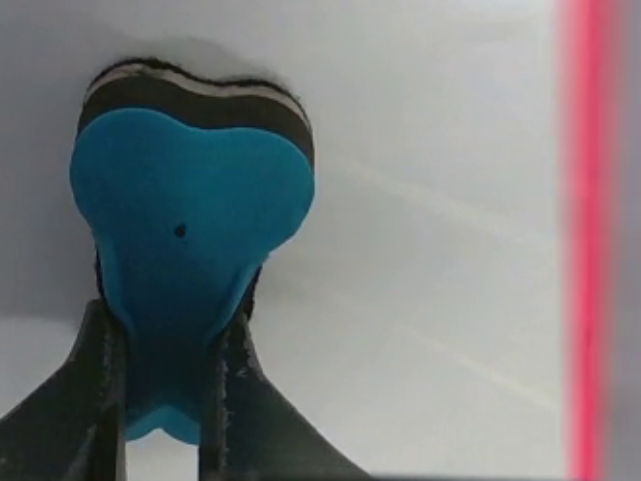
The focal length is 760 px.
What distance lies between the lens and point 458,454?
0.195 metres

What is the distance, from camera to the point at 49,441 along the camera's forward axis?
0.266 feet

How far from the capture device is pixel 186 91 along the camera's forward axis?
0.374 ft

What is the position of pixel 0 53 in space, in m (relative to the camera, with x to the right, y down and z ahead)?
(-0.052, -0.031, 0.118)

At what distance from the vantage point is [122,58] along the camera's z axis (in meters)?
0.122

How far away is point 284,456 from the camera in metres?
0.084

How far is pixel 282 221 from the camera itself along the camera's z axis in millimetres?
118

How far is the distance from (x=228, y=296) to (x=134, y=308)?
0.016 metres

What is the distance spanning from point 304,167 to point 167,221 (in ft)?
0.075

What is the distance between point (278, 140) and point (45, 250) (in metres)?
0.058

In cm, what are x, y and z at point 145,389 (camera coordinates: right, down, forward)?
(-3.1, 2.6, 13.0)

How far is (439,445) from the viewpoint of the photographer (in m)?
0.192

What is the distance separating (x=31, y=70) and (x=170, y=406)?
63mm

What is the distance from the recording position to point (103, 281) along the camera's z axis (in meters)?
0.127

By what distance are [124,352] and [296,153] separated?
0.138 feet

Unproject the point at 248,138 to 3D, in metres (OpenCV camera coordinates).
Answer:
(-0.011, -0.015, 0.113)

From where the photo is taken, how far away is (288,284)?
0.156 meters
